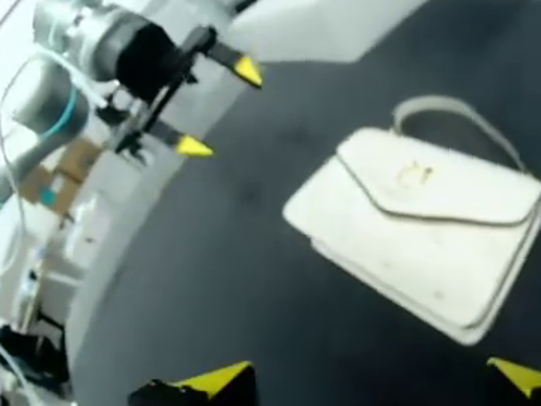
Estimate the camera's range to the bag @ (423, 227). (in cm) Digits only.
20.7

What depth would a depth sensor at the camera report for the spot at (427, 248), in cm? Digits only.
19.6

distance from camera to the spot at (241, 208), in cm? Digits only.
46.1

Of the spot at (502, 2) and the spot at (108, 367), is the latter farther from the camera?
yes

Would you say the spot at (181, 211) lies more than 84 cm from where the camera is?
no

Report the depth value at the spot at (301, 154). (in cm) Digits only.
44.3

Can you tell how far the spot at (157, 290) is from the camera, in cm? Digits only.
50.7

